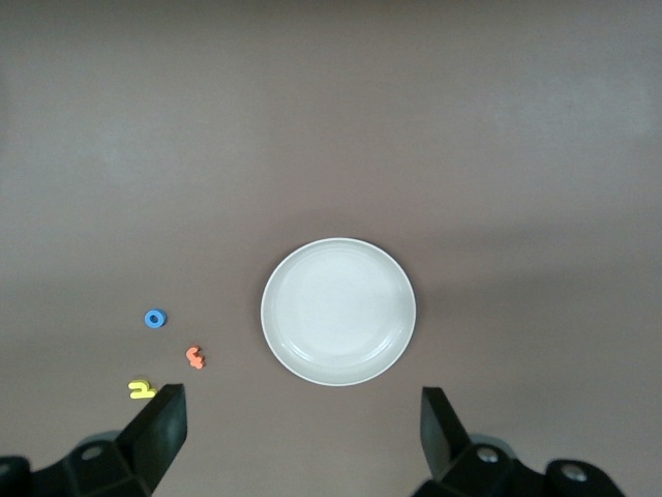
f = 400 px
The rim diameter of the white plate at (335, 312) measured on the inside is 0.19 m.
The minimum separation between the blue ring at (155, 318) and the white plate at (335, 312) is 0.13 m.
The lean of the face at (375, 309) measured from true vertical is 88 degrees.
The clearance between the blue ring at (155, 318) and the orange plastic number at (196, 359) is 0.05 m.
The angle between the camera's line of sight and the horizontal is 80 degrees.
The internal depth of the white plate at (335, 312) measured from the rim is 0.02 m.
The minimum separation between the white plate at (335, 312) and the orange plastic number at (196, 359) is 0.10 m.
